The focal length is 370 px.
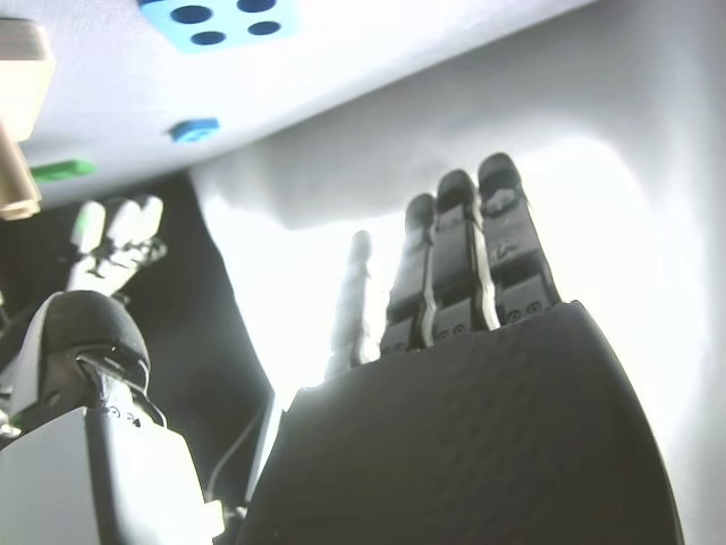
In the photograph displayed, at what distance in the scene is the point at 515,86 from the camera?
0.263 m

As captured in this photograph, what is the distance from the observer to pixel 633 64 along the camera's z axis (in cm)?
21.7

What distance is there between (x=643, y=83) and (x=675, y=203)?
3.07 inches

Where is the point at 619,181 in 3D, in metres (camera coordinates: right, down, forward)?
(0.159, -0.075, 0.255)

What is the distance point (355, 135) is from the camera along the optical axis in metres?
0.354

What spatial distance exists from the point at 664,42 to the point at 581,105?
0.053 m

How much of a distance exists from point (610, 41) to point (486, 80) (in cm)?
8.1

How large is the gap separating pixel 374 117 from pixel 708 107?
237 mm

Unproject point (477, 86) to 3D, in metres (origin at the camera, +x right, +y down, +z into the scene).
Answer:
(0.066, -0.151, 0.277)

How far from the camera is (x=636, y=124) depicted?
9.14 inches

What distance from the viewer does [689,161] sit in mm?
223

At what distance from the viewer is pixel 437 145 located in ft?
1.043

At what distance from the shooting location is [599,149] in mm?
253

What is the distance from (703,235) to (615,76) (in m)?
0.116

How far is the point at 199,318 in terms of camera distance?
67.2 cm

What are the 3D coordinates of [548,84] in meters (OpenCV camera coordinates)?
(0.108, -0.139, 0.251)

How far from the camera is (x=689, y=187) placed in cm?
23.0
